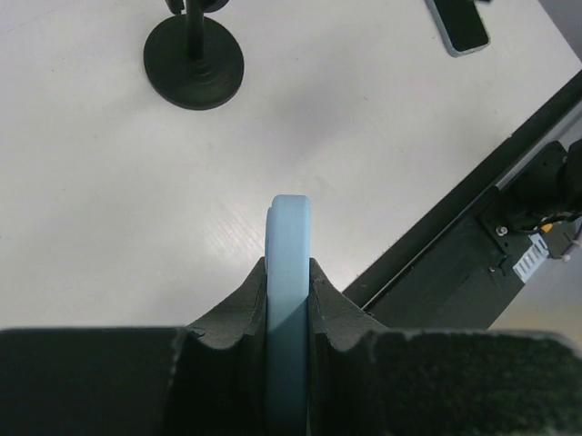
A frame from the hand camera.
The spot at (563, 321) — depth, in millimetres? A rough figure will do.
502mm
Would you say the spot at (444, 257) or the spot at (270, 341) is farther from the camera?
the spot at (444, 257)
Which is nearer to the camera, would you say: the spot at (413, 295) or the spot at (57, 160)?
the spot at (57, 160)
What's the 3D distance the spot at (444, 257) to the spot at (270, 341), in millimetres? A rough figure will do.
418mm
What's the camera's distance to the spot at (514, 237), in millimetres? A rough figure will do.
492mm
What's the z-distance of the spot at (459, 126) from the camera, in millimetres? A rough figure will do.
500mm
